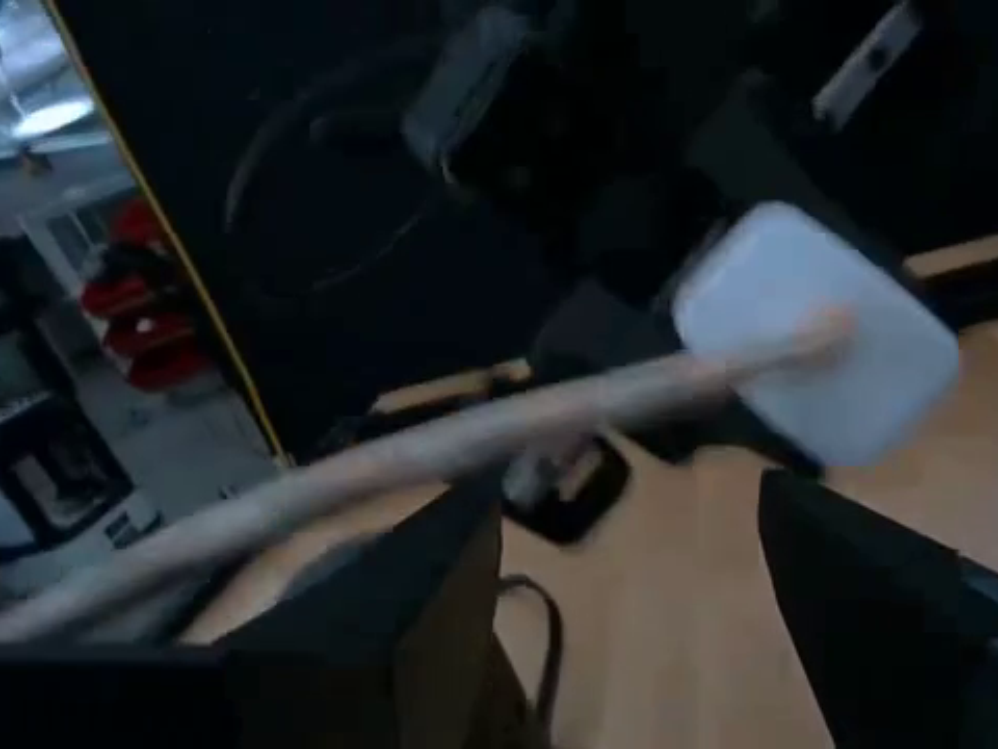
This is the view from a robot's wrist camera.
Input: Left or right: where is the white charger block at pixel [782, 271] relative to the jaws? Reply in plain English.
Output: Right, judging by the image.
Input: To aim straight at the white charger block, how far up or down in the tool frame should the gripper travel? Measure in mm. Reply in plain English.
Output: I'd say 35 millimetres up.
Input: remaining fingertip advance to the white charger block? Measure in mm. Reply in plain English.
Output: Something like 10 millimetres.
